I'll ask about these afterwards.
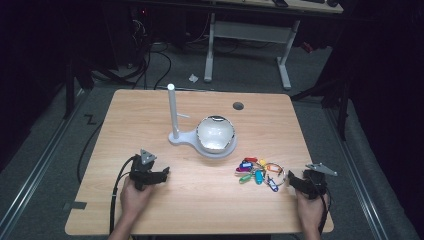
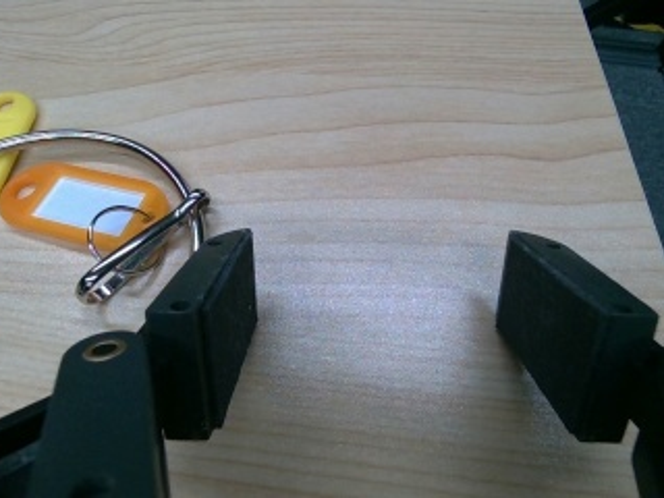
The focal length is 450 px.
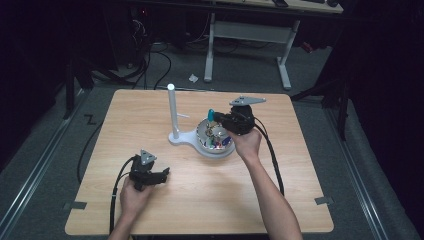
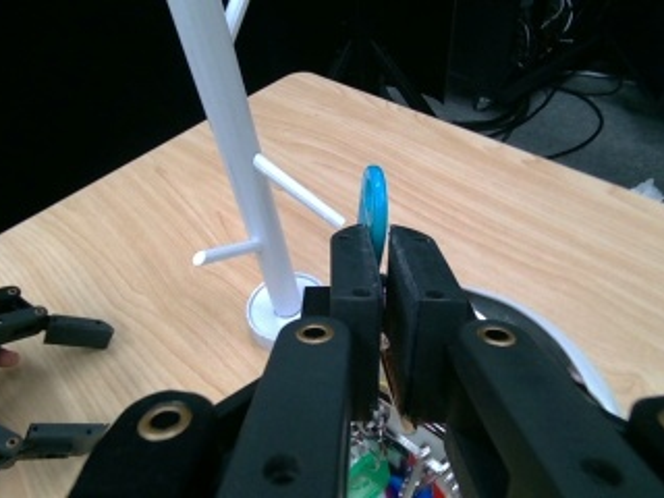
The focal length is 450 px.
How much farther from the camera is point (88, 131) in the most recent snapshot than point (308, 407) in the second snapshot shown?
100.0 cm.
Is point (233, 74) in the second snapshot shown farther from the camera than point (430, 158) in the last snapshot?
No.
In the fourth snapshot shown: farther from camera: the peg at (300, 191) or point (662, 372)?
Point (662, 372).
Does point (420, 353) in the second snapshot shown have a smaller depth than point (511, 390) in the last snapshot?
No.
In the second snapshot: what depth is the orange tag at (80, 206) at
12.1 cm.
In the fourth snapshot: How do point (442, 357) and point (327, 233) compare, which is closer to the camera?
Point (442, 357).
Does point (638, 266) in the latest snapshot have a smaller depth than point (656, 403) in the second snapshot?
No.
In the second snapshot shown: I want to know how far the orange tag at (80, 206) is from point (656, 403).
13.1 cm.
